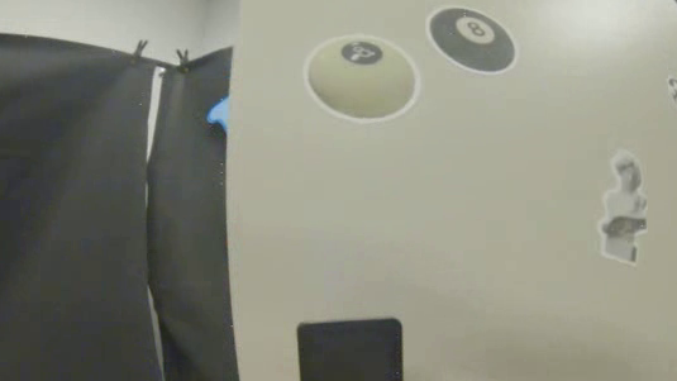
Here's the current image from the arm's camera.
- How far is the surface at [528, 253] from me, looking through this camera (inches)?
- 7.1 inches
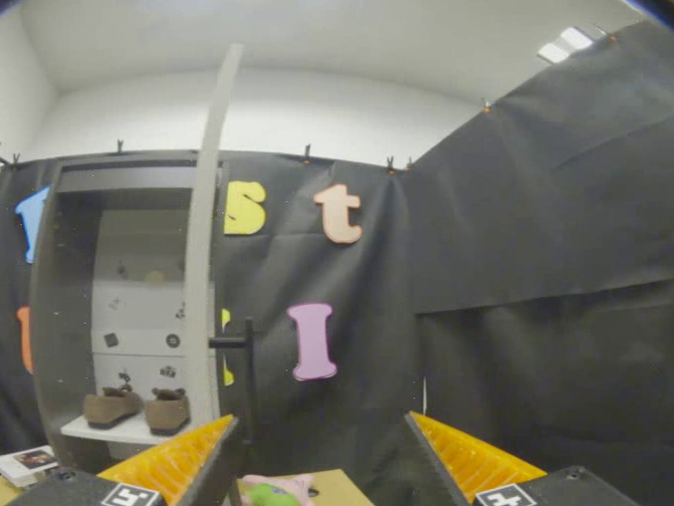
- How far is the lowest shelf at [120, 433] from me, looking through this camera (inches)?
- 17.5 inches
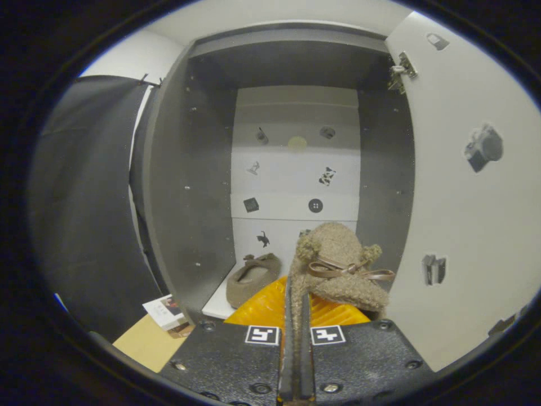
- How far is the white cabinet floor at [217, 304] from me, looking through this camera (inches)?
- 12.9 inches
